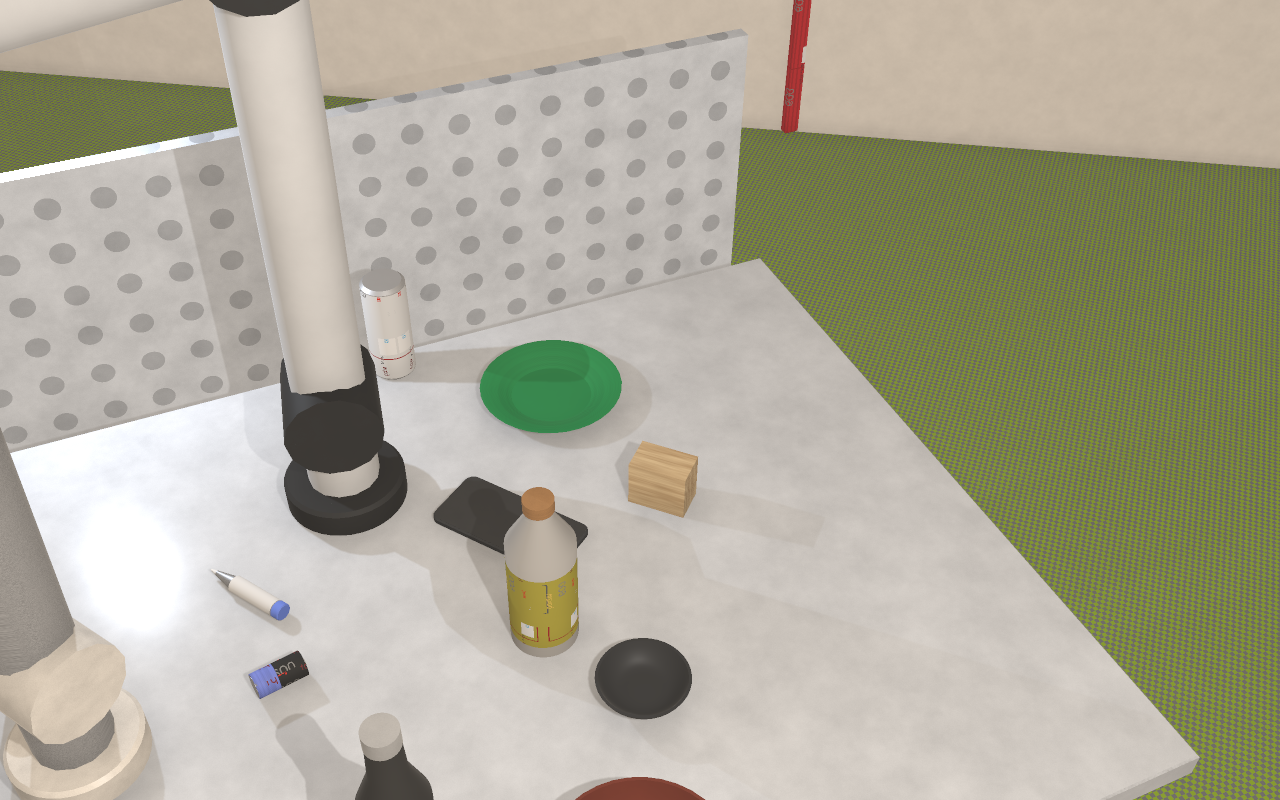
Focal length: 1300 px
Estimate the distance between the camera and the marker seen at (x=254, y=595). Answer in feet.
4.3
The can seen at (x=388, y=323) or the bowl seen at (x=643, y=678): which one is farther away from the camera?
can
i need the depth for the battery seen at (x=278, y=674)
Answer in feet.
4.0
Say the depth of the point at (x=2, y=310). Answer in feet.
4.8
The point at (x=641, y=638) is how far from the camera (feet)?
4.2
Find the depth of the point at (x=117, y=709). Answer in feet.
3.9
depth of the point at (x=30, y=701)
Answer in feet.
3.4
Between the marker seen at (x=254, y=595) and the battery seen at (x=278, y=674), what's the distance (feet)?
0.4
